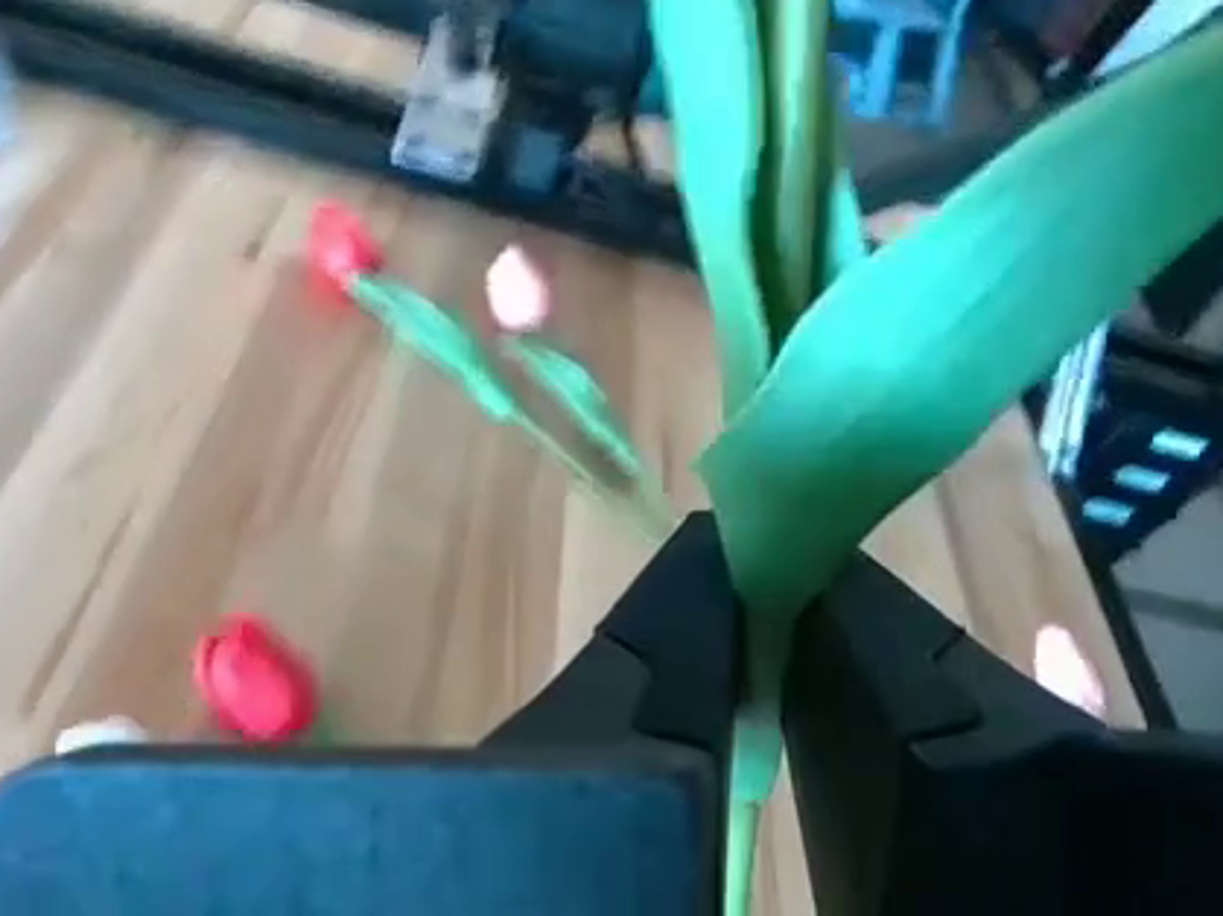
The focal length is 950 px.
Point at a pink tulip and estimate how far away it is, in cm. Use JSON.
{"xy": [518, 284], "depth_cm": 51.8}
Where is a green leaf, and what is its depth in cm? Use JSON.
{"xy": [699, 16], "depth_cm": 8.5}
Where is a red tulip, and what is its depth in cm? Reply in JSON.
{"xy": [258, 687], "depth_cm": 31.7}
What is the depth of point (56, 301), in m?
0.43
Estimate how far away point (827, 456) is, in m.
0.08
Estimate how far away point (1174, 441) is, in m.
0.74
